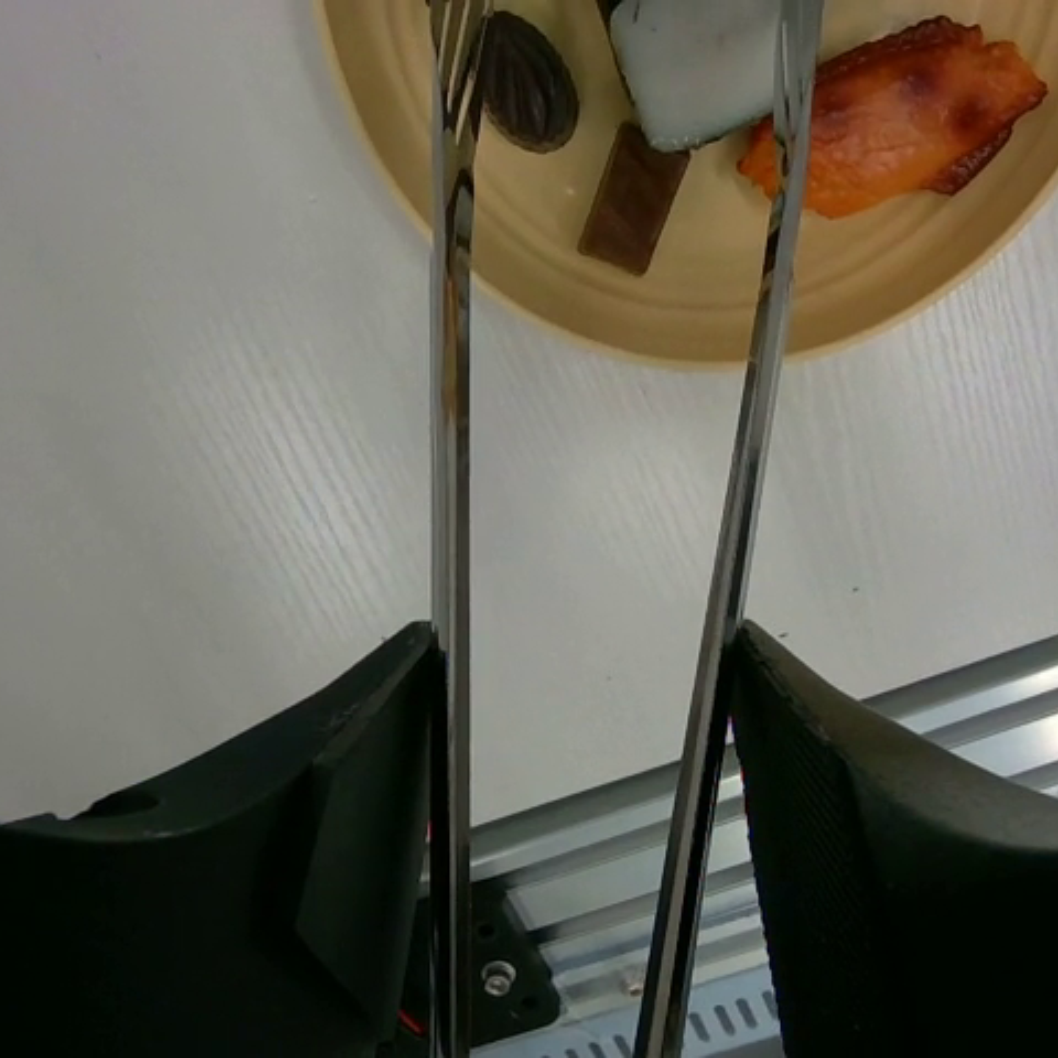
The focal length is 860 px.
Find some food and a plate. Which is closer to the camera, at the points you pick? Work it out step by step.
Food: pixel (920, 104), depth ≈ 21.4 cm
Plate: pixel (884, 263), depth ≈ 24.0 cm
Compare the depths: 21.4 < 24.0
Closer: food
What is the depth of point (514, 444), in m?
0.271
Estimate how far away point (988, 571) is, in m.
0.285
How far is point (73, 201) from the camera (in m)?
0.248
